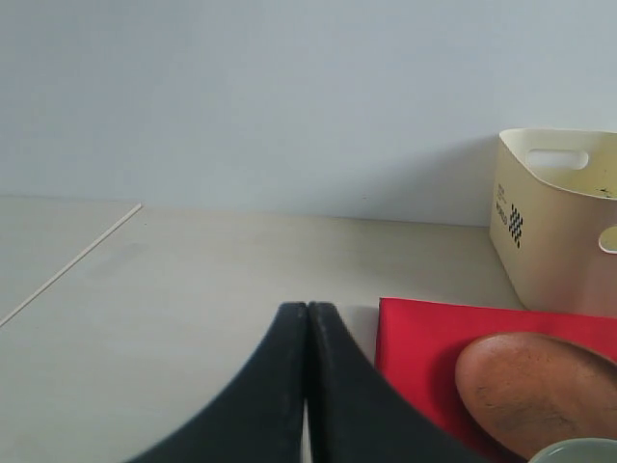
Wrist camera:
Let me know the depth of point x=415, y=269. Report lengths in centimetres.
Answer: Around 58.3 cm.
If I'm looking through this camera, how far away is point x=425, y=285 in centimetres?
Answer: Maybe 55.0 cm.
Is point x=345, y=408 or point x=318, y=213 the nearer one?
Answer: It looks like point x=345, y=408 is nearer.
Estimate the distance from the camera to point x=408, y=36. Report lengths in centimetres.
Answer: Somewhere near 60.1 cm.
Can you tell how far point x=264, y=236 is from the camera in centimetres?
Answer: I'd say 66.1 cm.
